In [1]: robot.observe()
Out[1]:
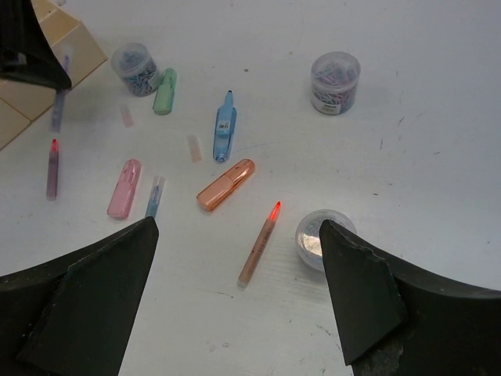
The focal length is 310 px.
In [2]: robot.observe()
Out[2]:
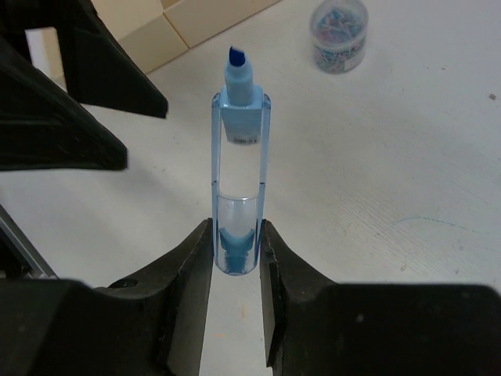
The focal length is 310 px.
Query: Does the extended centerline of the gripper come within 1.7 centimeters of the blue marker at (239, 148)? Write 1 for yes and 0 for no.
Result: 0
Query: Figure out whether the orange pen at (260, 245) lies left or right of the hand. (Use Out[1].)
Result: Right
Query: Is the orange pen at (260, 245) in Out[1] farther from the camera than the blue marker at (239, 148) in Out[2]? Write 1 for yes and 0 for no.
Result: 1
